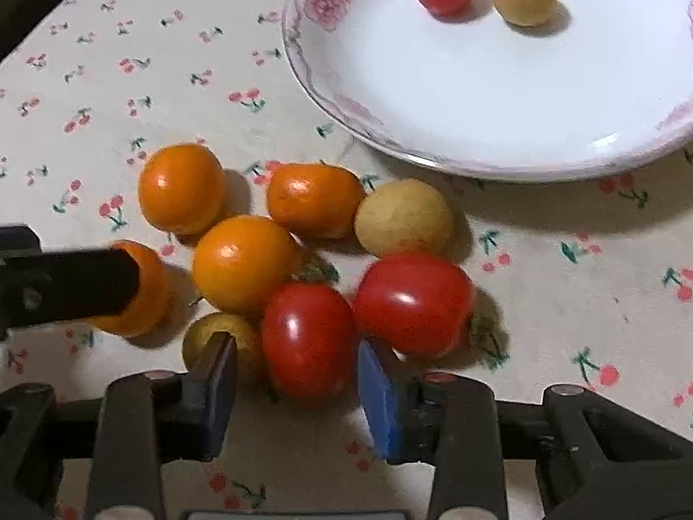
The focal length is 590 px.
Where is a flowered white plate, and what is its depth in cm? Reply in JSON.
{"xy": [636, 61], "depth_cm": 20.1}
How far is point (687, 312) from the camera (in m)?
0.15
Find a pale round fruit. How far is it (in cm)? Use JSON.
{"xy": [405, 214], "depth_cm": 18.1}
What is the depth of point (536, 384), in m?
0.16
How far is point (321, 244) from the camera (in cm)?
21.0
